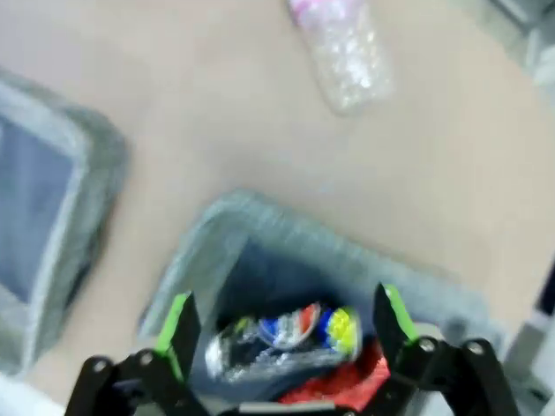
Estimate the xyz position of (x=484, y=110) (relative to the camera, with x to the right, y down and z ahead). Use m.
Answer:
(0.214, -0.101, 0.276)

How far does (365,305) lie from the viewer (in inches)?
10.67

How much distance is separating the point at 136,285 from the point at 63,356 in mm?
129

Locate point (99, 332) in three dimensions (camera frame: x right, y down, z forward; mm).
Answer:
(-168, 117, 258)

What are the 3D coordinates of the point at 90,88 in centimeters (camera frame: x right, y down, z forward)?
(-16.4, -10.6, 23.9)

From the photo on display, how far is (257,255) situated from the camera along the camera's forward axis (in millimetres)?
257

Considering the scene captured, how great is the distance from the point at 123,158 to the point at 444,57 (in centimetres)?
31.2

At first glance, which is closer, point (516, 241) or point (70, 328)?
point (70, 328)

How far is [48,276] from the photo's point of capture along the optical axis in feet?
0.574

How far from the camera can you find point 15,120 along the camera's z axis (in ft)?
0.738

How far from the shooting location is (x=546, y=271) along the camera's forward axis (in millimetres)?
309

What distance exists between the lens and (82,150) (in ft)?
0.563

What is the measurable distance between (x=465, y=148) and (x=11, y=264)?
18.21 inches

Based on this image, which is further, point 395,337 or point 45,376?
point 45,376

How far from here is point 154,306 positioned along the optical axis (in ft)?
0.619

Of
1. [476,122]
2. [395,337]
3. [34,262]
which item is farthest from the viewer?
[476,122]

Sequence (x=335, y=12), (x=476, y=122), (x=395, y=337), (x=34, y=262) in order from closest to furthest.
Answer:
(x=395, y=337)
(x=335, y=12)
(x=34, y=262)
(x=476, y=122)

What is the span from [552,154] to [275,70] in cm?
34.9

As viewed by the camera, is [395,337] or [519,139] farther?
[519,139]

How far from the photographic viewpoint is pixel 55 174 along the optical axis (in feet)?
0.773

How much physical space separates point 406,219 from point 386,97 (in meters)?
0.110

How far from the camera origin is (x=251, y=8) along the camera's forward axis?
247 millimetres

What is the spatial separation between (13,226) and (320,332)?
0.294 m
